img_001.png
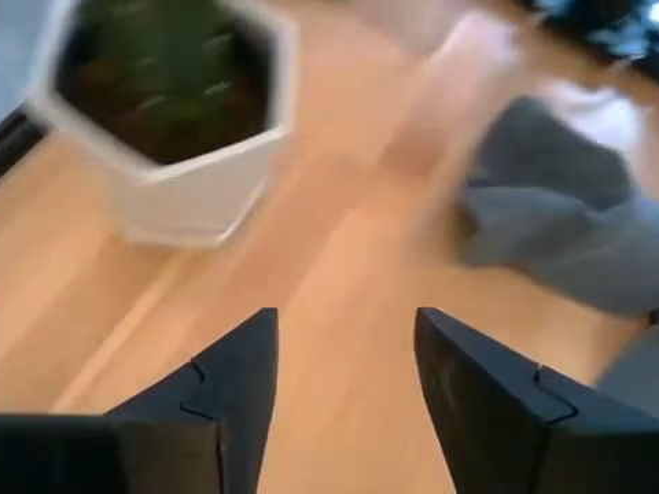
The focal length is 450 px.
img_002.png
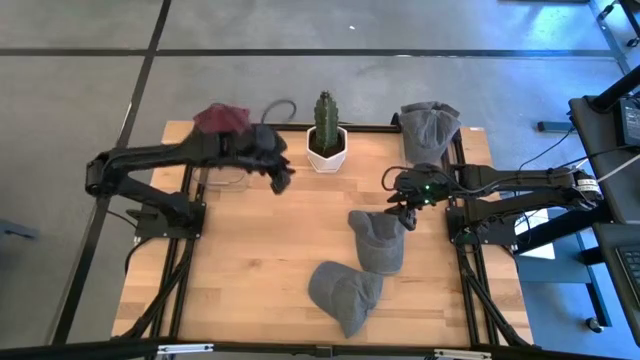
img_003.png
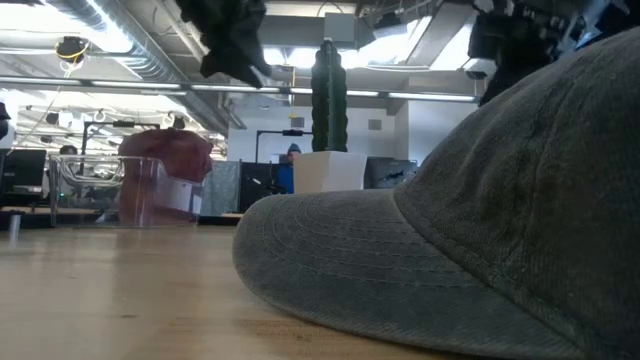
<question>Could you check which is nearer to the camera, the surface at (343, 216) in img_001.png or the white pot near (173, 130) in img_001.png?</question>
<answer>the white pot near (173, 130) in img_001.png</answer>
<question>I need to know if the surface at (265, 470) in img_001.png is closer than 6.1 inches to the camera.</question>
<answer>no</answer>
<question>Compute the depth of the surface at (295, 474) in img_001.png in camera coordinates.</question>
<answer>11.7 inches</answer>
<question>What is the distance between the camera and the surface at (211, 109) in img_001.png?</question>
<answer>9.2 inches</answer>
